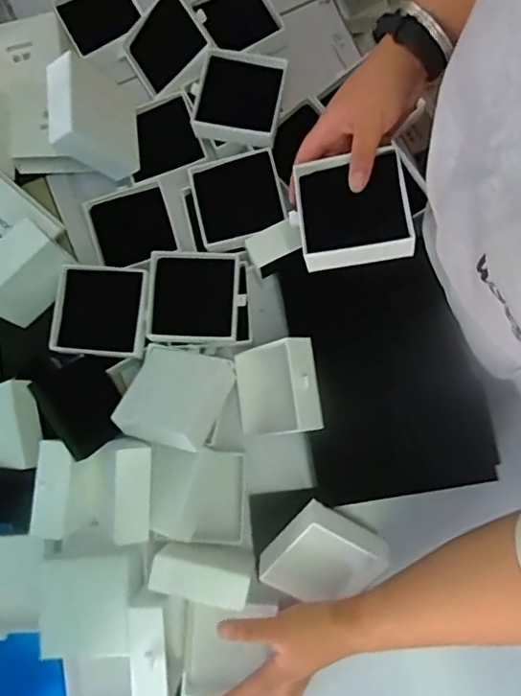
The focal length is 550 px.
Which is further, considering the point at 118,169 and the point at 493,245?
the point at 118,169

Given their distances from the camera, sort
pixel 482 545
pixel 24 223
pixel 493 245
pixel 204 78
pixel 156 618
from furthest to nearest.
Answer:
pixel 204 78 → pixel 24 223 → pixel 156 618 → pixel 482 545 → pixel 493 245

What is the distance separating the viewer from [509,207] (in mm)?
289

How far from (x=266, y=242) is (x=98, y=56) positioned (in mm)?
321

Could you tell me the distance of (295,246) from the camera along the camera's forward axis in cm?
52.5

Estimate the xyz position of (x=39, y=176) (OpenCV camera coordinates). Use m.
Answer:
(-0.259, -0.201, 0.645)

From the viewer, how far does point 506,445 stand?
57.3 centimetres

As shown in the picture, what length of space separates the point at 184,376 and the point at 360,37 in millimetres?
707

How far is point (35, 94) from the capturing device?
61.9cm

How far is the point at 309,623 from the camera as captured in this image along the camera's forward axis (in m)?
0.476

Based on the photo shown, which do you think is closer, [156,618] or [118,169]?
[156,618]

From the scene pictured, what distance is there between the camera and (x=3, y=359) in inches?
23.76

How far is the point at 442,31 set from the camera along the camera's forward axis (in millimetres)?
435

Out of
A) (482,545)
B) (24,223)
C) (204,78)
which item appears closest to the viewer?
(482,545)

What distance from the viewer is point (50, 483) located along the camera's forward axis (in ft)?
1.663

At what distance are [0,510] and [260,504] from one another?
10.31 inches

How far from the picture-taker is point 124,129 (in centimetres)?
58.8

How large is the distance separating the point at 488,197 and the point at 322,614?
0.367m

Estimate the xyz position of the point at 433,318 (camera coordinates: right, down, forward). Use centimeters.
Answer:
(18.8, -3.2, 59.7)

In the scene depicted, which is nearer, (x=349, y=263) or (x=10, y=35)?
(x=349, y=263)

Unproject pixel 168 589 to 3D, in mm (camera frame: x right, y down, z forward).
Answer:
(-81, 212, 483)

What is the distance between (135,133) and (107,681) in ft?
1.882

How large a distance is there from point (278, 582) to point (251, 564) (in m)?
0.042
